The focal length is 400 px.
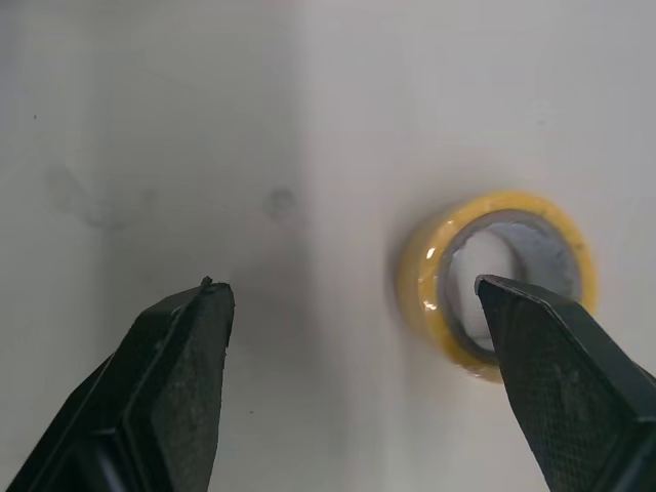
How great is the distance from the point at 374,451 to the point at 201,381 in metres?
0.056

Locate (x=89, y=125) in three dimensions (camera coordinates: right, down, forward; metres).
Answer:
(-0.057, -0.029, 0.098)

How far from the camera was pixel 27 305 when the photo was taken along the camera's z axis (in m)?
0.095

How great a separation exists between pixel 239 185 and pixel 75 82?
0.150 ft

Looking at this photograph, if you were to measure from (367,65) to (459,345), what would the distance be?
3.00 inches

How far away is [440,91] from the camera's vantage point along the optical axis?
11.1cm

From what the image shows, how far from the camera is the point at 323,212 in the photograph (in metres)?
0.105

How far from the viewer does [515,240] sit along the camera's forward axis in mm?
109

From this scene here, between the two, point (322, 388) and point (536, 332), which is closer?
point (536, 332)

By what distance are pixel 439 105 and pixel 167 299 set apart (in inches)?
3.36

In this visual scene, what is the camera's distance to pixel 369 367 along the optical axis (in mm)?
106

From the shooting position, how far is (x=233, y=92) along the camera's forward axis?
103 millimetres

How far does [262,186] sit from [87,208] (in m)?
0.042

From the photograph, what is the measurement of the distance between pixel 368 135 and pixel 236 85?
0.036 m

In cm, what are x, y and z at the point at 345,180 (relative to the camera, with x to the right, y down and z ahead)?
(0.5, -1.7, 10.6)

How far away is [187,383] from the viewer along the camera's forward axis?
6.6cm

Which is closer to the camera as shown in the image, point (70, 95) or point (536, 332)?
point (536, 332)

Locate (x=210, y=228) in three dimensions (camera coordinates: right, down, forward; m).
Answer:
(-0.029, -0.004, 0.101)

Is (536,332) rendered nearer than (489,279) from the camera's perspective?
Yes

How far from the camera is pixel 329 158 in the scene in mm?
106

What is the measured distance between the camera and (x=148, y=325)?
0.068 meters
